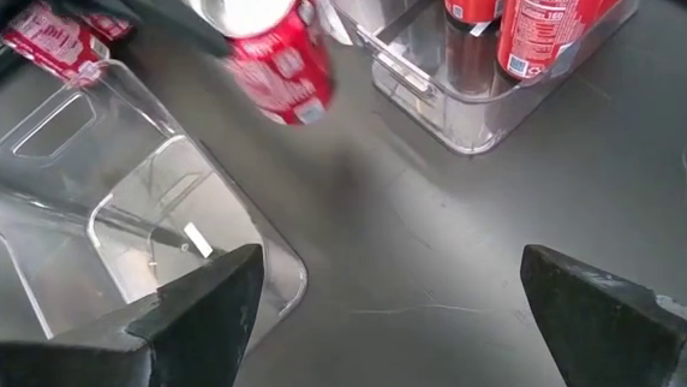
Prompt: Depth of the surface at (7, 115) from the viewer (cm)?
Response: 50.8 cm

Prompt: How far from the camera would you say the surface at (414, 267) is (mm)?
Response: 315 mm

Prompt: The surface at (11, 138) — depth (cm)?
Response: 33.3 cm

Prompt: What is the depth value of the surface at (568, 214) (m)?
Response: 0.298 m

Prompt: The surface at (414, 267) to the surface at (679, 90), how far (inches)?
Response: 10.2 in

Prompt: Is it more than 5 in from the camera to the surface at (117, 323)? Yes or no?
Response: No

